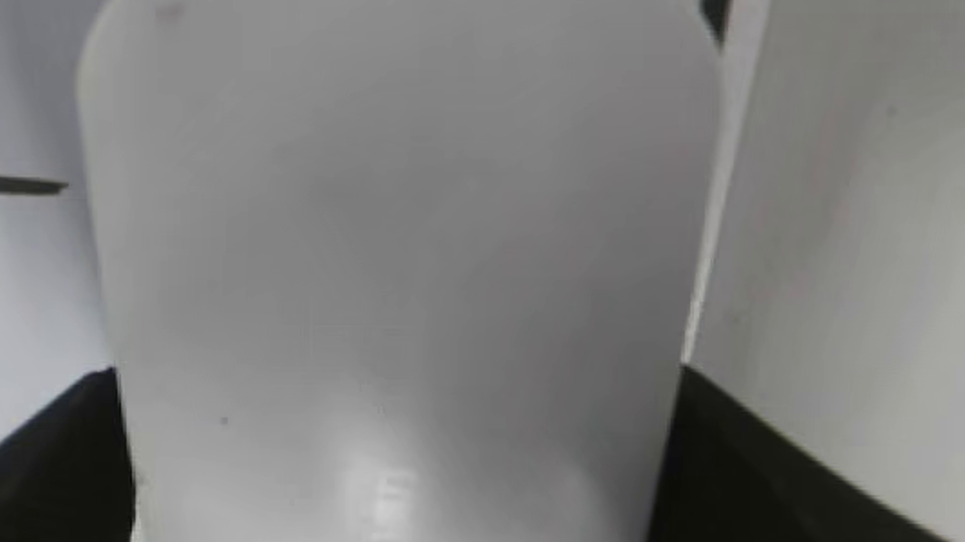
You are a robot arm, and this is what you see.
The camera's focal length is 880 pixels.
In the end effector's own frame, reaching the eraser near (396,309) takes a move of zero centimetres to the right, three centimetres up and two centimetres back.
